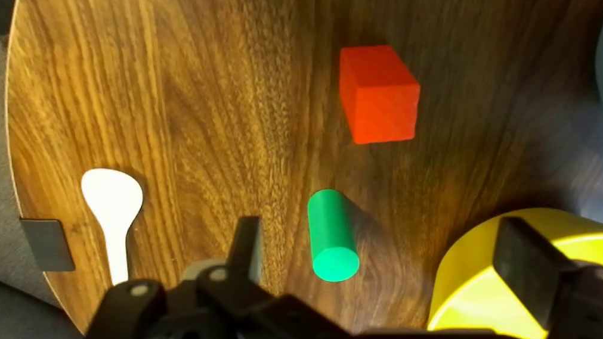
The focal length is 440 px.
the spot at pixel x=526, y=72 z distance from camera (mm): 268
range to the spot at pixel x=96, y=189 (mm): 287
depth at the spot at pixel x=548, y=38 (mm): 257
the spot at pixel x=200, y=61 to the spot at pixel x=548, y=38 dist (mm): 200
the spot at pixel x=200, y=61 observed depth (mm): 253
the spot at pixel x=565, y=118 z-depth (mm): 286
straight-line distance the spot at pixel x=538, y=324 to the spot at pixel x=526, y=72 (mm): 183
